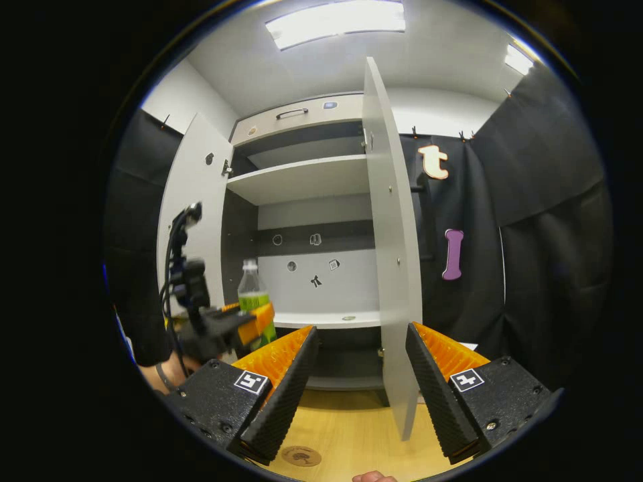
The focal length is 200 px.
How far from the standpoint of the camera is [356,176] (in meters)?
0.567

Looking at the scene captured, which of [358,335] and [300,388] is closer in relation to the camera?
[300,388]

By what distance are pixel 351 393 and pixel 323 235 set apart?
642 millimetres

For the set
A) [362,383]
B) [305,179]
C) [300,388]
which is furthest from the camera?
[305,179]

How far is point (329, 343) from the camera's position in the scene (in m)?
0.652

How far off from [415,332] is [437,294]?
89.3 centimetres

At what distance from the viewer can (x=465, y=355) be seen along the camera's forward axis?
0.237 ft

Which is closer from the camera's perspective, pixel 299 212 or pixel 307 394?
pixel 307 394

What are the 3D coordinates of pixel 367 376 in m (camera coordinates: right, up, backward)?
(0.106, -0.417, -0.420)

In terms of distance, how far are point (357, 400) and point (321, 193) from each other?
802mm

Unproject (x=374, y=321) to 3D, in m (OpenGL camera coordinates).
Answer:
(0.113, -0.205, -0.412)

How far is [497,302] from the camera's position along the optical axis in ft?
2.444

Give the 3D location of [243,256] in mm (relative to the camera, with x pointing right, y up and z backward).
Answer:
(-283, -57, -686)

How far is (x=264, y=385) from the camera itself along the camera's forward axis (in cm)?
6.4

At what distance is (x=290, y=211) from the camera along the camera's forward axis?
2.613 ft

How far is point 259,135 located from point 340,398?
3.154 ft

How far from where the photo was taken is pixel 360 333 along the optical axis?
633mm

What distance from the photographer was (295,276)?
762 mm

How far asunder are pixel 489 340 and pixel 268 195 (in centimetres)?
145.1

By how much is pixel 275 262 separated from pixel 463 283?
2.929 feet

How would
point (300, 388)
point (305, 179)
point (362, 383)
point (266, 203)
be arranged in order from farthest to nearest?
point (266, 203), point (305, 179), point (362, 383), point (300, 388)

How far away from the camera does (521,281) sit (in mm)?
611

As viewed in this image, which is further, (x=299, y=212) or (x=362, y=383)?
(x=299, y=212)
